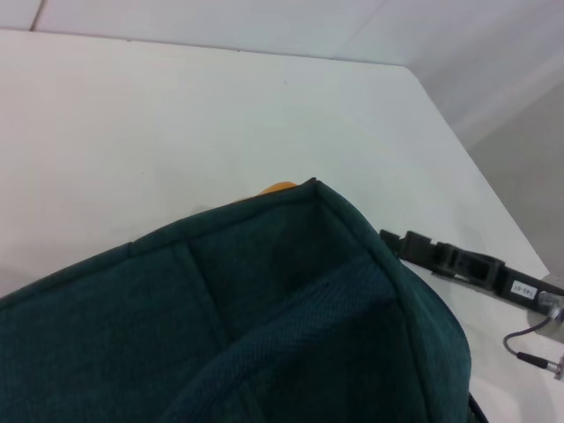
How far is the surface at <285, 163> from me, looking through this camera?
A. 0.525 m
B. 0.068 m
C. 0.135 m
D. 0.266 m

A

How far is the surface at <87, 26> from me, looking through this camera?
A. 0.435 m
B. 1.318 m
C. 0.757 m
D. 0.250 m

A

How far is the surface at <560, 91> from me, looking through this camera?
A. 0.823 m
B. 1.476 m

B

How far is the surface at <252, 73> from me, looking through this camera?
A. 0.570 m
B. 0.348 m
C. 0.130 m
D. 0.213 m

A

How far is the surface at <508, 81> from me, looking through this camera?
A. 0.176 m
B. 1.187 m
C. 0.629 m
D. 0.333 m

B

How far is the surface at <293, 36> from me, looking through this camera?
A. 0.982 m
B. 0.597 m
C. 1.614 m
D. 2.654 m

B

